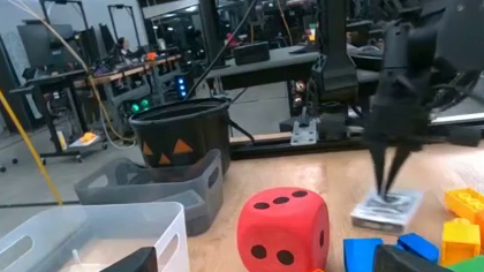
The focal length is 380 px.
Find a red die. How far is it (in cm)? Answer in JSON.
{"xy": [285, 219], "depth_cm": 35.2}
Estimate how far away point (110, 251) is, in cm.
48.1
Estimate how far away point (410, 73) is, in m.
0.402
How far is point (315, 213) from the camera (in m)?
0.360
